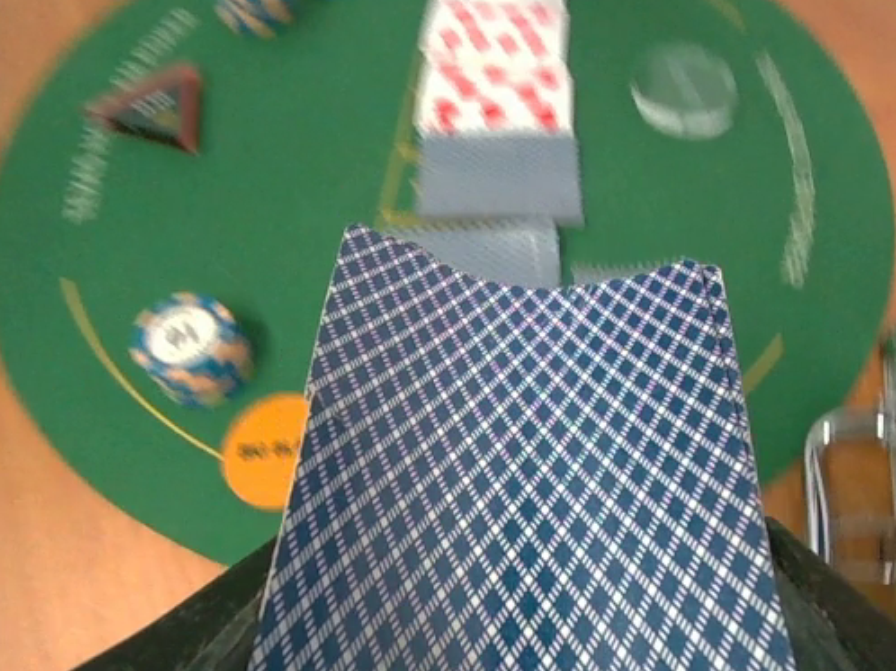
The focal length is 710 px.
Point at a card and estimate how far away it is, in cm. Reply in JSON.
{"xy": [488, 98], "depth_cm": 40.4}
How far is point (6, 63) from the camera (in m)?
0.412
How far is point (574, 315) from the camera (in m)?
0.092
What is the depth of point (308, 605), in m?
0.068
